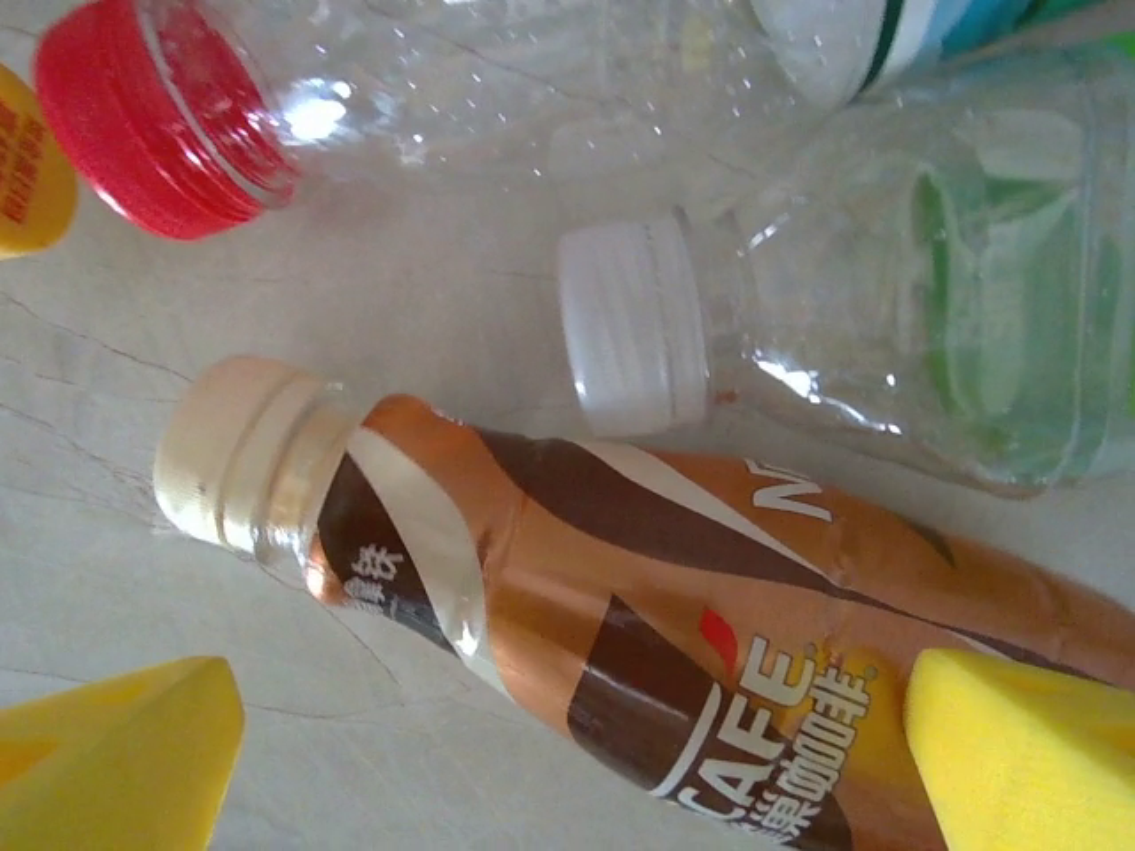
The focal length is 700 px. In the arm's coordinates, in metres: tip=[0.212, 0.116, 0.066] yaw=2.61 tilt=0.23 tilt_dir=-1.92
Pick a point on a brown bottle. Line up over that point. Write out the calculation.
Brown bottle: at (674, 605)
Where the gripper would land: (572, 663)
Error right in the picture ≈ 0.015 m
Error up in the picture ≈ 0.010 m
Picture right, in the arm's axes = (cos(yaw), sin(yaw)) = (cos(2.61), sin(2.61)) = (-0.862, 0.507)
Picture up, in the arm's axes = (-sin(yaw), cos(yaw)) = (-0.507, -0.862)
Move = error right × picture right + error up × picture up = 0.015 × (-0.862, 0.507) + 0.010 × (-0.507, -0.862) = (-0.018, -0.001) m
New position = tip + move = (0.212, 0.116) + (-0.018, -0.001) = (0.194, 0.115) m
Distance to move = √((-0.018)² + (-0.001)²) = 0.018 m
Already lined up (within 0.02 m)? 0.018 < 0.02, so yes
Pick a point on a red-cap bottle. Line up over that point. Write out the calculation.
Red-cap bottle: at (169, 116)
Where the gripper would land: (572, 663)
Error right in the picture ≈ -0.051 m
Error up in the picture ≈ 0.075 m
Picture right, in the arm's axes = (cos(yaw), sin(yaw)) = (cos(2.61), sin(2.61)) = (-0.862, 0.507)
Picture up, in the arm's axes = (-sin(yaw), cos(yaw)) = (-0.507, -0.862)
Move = error right × picture right + error up × picture up = -0.051 × (-0.862, 0.507) + 0.075 × (-0.507, -0.862) = (0.006, -0.091) m
New position = tip + move = (0.212, 0.116) + (0.006, -0.091) = (0.218, 0.025) m
Distance to move = √(0.006² + (-0.091)²) = 0.091 m
Already lined up (within 0.02 m)? 0.091 ≥ 0.02, so no
